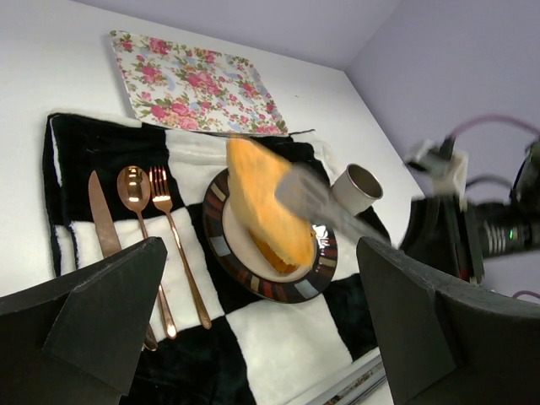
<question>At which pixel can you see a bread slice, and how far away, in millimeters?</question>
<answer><257, 198>, 342 millimeters</answer>
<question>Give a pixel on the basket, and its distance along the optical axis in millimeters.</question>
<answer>I can't tell, because I don't see any basket.</answer>
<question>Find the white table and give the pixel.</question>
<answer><51, 76></answer>
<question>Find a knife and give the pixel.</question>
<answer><105, 232></answer>
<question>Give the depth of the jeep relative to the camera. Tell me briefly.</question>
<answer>I don't see the jeep anywhere in the frame.</answer>
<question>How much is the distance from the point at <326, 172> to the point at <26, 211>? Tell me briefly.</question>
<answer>They're about 471 millimeters apart.</answer>
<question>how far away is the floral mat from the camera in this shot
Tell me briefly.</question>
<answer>Roughly 592 millimeters from the viewpoint.</answer>
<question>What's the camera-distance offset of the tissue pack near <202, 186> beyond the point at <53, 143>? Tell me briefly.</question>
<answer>This photo doesn't show any tissue pack.</answer>
